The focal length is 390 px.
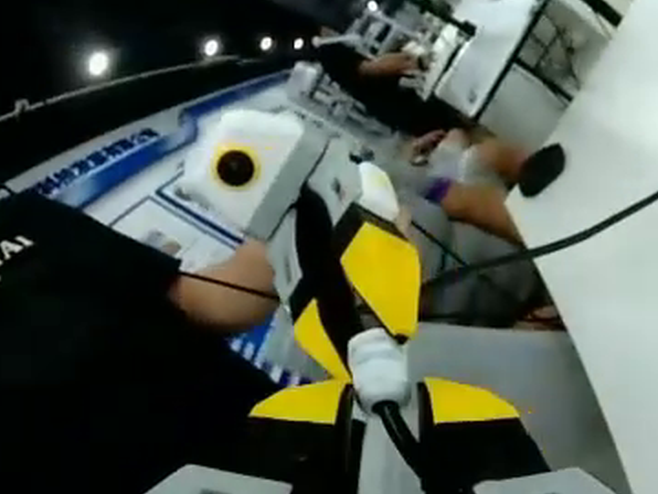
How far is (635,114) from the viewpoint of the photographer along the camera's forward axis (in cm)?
34.1

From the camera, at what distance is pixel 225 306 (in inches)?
16.10

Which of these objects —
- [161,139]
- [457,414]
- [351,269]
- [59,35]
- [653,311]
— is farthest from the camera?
[161,139]

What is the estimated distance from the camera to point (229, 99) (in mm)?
3285

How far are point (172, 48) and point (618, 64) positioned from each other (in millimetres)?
3099

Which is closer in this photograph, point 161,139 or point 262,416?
point 262,416

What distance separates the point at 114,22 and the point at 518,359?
9.101 ft

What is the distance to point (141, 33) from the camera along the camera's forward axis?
2.245 m

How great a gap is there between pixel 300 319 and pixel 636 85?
0.500 metres

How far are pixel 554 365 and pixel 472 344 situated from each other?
91 millimetres

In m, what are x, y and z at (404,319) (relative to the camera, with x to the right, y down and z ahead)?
(0.025, 0.025, 0.130)

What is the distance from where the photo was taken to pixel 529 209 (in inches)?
20.61

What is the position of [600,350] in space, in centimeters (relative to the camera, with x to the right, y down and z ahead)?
(24.1, 10.4, 28.0)

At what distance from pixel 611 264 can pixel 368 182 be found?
30.0 cm

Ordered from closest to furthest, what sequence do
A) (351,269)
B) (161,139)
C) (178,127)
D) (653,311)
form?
(351,269), (653,311), (161,139), (178,127)

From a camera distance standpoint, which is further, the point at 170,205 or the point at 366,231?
the point at 170,205

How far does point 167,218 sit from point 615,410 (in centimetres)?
214.6

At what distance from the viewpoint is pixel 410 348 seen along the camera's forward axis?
14.44 inches

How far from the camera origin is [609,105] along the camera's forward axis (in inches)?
15.78

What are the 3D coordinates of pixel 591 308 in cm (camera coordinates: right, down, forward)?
(25.6, 7.0, 31.7)

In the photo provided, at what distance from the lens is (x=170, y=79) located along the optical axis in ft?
9.149

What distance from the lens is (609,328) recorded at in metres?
0.281

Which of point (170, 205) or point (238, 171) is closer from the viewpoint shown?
point (238, 171)
